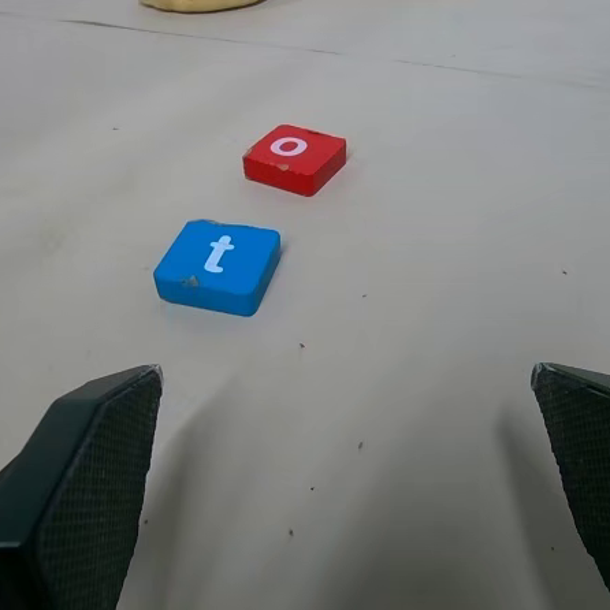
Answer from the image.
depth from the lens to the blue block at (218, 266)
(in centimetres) 15.1 centimetres
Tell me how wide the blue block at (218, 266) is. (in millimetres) 31 millimetres
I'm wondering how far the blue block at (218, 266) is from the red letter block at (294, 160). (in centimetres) 6.3 centimetres
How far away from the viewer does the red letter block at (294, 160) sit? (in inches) 7.6 inches
